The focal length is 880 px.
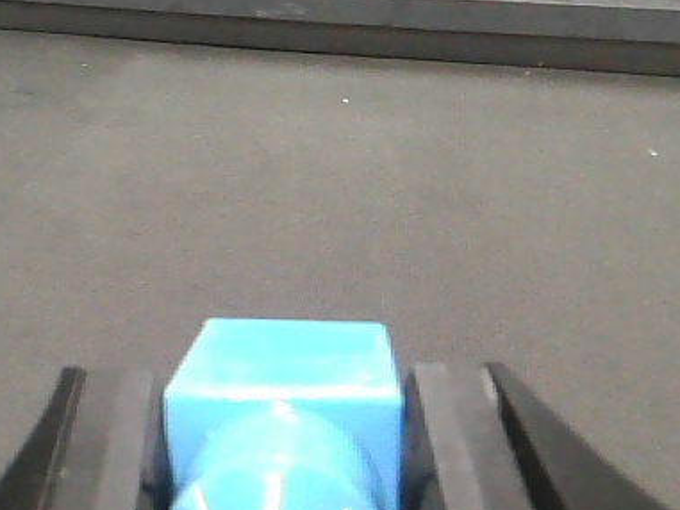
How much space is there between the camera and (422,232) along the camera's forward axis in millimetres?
750

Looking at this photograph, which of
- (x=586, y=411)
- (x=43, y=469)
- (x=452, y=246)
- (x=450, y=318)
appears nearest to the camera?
(x=43, y=469)

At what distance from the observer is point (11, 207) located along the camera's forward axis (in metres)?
0.763

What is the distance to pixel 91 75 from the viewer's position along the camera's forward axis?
98.0cm

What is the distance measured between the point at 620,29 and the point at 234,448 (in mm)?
958

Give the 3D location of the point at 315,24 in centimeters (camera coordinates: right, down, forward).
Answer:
(-2.9, -26.3, 100.3)

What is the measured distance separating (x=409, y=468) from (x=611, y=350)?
1.849 ft

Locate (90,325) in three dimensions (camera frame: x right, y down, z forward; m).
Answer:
(-0.181, 0.051, 0.641)

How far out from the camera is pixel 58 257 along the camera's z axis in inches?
27.77

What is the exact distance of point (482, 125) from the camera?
903mm

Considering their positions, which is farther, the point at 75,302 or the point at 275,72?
the point at 275,72

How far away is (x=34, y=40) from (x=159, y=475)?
3.450 feet

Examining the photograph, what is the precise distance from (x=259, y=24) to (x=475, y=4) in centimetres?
24.3

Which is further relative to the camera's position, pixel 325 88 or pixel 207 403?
pixel 325 88

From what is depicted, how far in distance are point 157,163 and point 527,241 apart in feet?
1.131

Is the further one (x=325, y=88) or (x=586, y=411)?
(x=325, y=88)

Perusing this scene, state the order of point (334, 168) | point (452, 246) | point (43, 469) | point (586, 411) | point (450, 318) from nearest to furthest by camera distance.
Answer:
point (43, 469) → point (586, 411) → point (450, 318) → point (452, 246) → point (334, 168)

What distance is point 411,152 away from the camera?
2.812 ft

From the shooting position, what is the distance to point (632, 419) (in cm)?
58.9

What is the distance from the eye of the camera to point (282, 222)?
2.484 ft

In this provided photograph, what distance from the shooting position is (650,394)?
60.8 centimetres

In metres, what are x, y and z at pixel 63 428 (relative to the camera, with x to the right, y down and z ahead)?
(-0.031, 0.020, 0.100)
